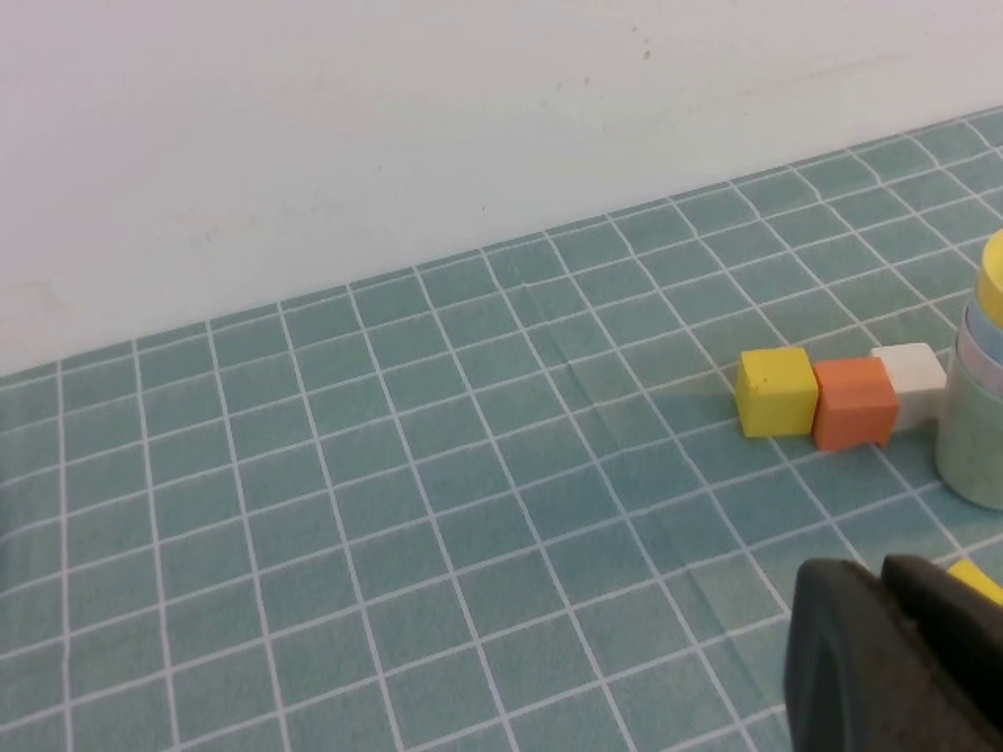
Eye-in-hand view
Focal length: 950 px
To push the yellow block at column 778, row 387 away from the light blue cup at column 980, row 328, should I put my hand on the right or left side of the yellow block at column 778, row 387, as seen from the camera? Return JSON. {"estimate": "right"}
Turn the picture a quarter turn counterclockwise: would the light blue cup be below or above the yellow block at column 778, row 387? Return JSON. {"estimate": "above"}
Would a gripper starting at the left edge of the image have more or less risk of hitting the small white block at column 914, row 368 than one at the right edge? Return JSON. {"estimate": "less"}
